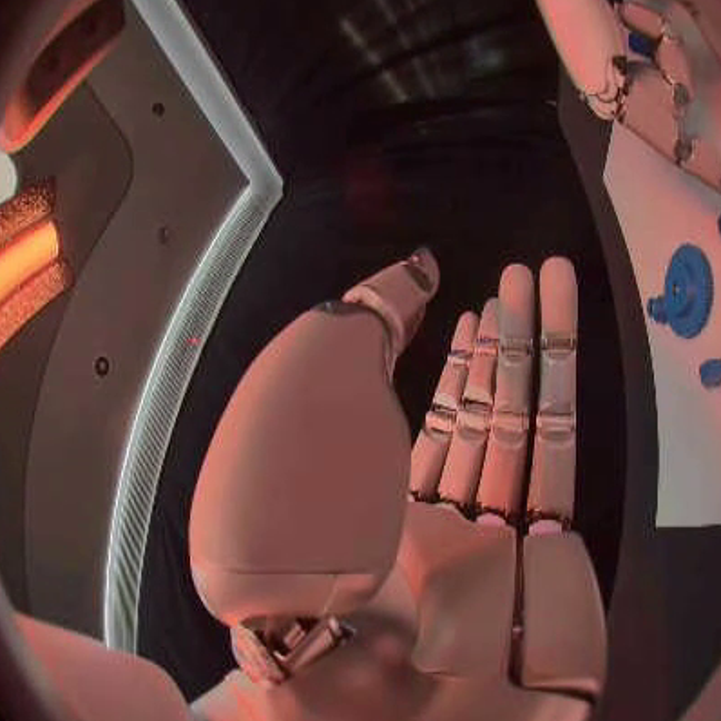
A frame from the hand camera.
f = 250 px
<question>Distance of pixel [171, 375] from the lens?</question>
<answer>117.3 cm</answer>
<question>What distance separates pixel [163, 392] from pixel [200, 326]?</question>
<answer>36.7 cm</answer>
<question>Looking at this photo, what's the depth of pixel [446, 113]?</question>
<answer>99.0 cm</answer>
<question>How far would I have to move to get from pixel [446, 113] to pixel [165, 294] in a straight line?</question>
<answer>174.5 cm</answer>
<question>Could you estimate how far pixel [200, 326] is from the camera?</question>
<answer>128.1 cm</answer>
